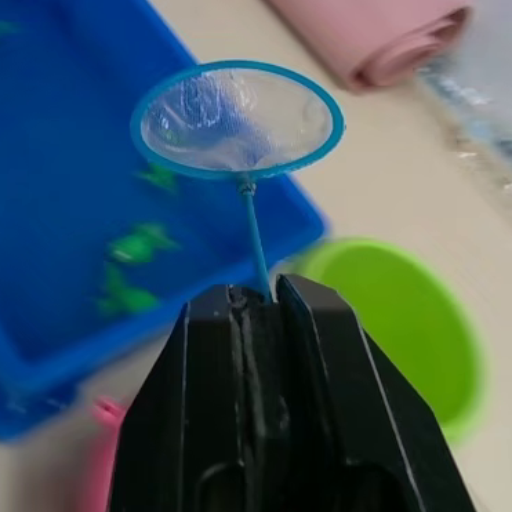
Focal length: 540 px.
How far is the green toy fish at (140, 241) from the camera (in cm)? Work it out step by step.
True size ≈ 2.0 cm
Opposite edges: (134, 230), (150, 261)
Apparent size = √((150 - 134)² + (261 - 230)²) = 35 px
Depth = focal length · true size / apparent size = 540 · 2.0 / 35 = 30.9 cm
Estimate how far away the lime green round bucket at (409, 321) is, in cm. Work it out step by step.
True size ≈ 11.5 cm
Opposite edges: (337, 240), (481, 402)
Apparent size = √((481 - 337)² + (402 - 240)²) = 217 px
Depth = focal length · true size / apparent size = 540 · 11.5 / 217 = 28.6 cm
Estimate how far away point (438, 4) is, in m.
0.581
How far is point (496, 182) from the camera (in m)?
0.591
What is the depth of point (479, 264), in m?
0.495
